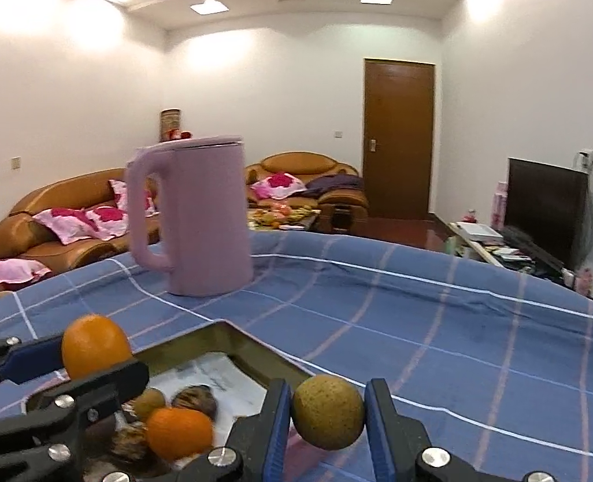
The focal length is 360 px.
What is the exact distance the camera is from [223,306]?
1.430ft

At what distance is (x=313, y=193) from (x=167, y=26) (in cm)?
322.6

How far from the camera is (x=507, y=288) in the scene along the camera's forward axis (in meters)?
0.35

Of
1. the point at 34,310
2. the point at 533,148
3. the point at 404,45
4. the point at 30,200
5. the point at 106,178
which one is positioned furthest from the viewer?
the point at 404,45

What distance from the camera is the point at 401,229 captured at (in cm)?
389.1

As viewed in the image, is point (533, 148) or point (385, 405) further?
point (533, 148)

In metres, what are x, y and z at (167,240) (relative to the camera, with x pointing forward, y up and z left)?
(0.462, 0.004, 0.175)

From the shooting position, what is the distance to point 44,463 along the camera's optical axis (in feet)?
0.21

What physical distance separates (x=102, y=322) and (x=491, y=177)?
2932mm

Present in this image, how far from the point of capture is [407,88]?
3.98m

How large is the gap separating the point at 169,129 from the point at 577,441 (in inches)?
194.05

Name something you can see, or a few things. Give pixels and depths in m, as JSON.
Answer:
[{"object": "small brownish-yellow fruit", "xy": [327, 411], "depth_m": 0.102}]

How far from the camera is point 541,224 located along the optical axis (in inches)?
57.86

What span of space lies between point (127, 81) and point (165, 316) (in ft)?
13.51

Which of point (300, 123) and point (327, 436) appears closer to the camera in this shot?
point (327, 436)

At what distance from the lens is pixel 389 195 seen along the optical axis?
4.33m

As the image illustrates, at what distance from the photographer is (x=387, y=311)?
39.6 centimetres

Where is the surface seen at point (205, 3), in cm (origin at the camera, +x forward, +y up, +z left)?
(346.6, 289.6, 112.4)
